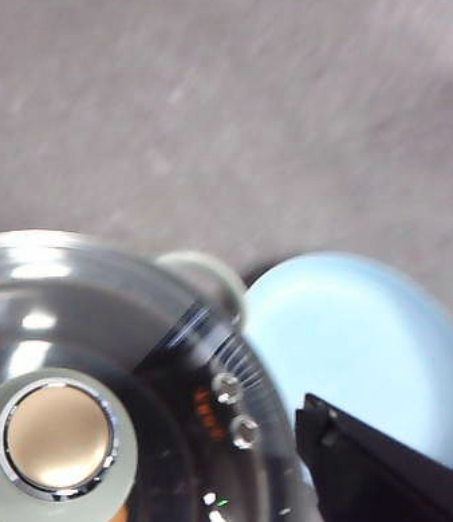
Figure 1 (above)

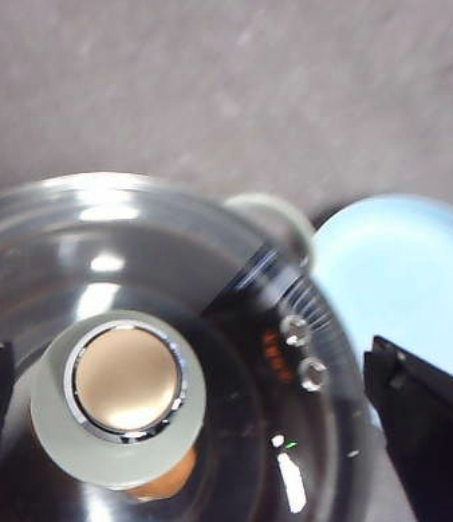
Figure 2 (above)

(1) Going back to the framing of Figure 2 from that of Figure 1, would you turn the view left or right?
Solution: Left
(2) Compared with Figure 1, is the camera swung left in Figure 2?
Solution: Yes
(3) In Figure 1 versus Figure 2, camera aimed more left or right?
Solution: Right
